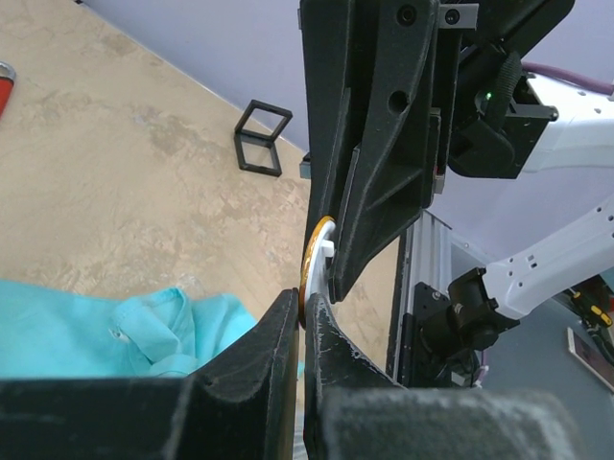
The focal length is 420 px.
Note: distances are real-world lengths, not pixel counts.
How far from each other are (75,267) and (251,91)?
0.45 meters

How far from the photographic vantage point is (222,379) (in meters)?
0.07

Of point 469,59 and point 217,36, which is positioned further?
point 217,36

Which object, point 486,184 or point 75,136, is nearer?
point 75,136

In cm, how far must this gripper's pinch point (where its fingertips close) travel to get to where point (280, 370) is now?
6.7

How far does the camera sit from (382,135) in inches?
6.49

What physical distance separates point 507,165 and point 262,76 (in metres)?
0.53

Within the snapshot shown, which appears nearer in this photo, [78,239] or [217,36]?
[78,239]

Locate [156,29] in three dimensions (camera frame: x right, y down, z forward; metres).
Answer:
(-0.254, -0.340, 0.709)

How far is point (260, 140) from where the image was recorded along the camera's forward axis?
0.69 meters

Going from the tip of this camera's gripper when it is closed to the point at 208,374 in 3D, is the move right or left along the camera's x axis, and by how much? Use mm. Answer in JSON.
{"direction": "left", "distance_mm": 17}

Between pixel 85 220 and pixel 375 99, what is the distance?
396 mm

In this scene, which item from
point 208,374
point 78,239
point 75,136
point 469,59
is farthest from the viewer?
point 75,136

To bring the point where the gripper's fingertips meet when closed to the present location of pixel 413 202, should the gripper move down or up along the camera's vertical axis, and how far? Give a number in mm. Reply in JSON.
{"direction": "up", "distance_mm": 39}

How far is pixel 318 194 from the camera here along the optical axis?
0.556ft

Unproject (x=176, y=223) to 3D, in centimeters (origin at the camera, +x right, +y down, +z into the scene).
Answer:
(-16.0, -0.8, 51.3)

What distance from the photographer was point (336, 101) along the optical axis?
17.3cm

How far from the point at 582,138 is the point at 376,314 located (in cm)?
37.9

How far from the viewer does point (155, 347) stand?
36.2cm

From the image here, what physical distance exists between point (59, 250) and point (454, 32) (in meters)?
0.41

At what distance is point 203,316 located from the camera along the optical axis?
433 millimetres

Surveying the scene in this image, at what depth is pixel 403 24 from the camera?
16.4 cm

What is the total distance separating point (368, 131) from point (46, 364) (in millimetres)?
347

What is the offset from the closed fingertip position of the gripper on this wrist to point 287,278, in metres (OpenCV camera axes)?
(-0.025, 0.040, 0.407)

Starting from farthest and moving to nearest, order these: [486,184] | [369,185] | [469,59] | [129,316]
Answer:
[486,184]
[129,316]
[469,59]
[369,185]

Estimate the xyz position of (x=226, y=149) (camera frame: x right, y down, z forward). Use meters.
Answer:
(-0.121, -0.123, 0.638)

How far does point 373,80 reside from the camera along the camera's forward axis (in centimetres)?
16.7
